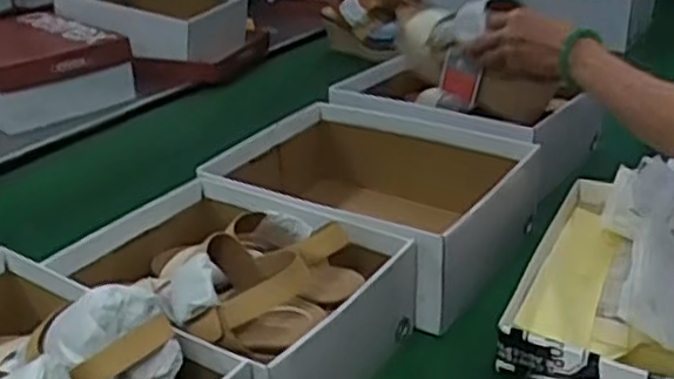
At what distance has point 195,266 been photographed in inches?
25.64

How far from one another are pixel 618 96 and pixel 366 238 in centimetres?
27.4

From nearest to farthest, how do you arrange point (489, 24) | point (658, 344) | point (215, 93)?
point (658, 344)
point (489, 24)
point (215, 93)

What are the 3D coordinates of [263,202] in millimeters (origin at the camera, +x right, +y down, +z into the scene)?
(-76, 13, 824)

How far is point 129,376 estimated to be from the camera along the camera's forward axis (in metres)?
0.543

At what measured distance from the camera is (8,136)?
131.4 cm

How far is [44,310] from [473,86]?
57.6 cm

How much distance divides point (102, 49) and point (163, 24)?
226mm

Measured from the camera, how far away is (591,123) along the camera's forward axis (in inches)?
39.72

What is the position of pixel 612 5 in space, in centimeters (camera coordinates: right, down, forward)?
(53.4, -35.8, 155.7)

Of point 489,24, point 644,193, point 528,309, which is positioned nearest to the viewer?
point 528,309

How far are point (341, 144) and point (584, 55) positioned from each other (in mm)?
350

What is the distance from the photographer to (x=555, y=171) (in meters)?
1.118

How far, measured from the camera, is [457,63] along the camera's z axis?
0.989m

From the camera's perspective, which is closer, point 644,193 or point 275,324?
point 275,324

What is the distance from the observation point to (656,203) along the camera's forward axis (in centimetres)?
79.4

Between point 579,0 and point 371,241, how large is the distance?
1.017m

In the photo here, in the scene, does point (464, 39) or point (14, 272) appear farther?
point (464, 39)

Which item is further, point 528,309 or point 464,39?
point 464,39

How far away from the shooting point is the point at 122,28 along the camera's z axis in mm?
1591

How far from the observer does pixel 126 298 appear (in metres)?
0.554

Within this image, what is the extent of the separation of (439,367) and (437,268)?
9.0 cm

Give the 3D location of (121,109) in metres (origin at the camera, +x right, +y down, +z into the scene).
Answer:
(-0.382, -0.142, 1.397)
